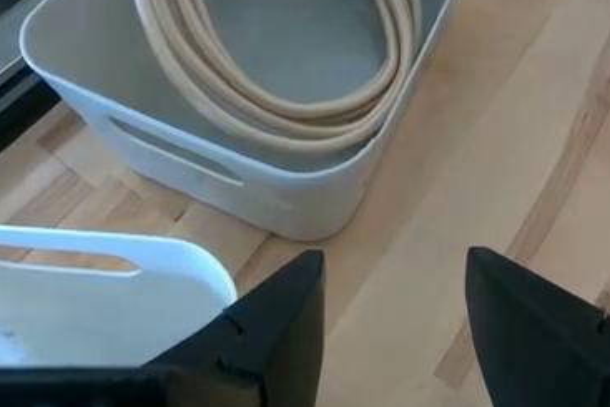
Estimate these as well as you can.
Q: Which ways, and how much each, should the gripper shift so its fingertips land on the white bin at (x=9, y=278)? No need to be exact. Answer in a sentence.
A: It needs 128 mm to the left, 42 mm down and 66 mm forward.
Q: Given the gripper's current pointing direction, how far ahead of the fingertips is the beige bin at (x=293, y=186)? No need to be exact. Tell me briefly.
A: Roughly 74 mm ahead of the tips.
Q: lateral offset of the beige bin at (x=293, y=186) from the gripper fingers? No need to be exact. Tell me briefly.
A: 29 mm to the left.
